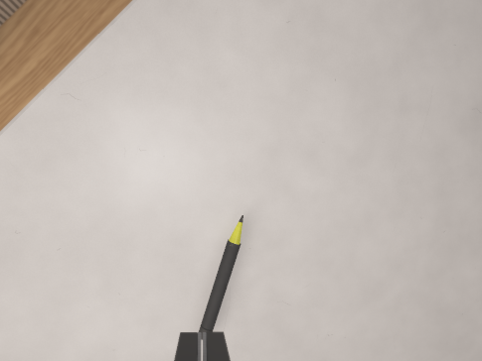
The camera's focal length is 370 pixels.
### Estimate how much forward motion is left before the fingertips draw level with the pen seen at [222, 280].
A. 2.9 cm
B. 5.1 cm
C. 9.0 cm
C. 9.0 cm

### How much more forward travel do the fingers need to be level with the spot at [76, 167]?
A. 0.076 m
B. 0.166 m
A. 0.076 m

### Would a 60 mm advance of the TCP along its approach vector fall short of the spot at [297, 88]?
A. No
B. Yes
B. Yes

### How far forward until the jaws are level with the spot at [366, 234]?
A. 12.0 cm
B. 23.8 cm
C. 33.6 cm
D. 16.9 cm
A. 12.0 cm

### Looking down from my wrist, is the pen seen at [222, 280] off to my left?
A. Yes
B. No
B. No

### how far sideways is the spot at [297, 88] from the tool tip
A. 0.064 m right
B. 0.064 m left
A. 0.064 m right

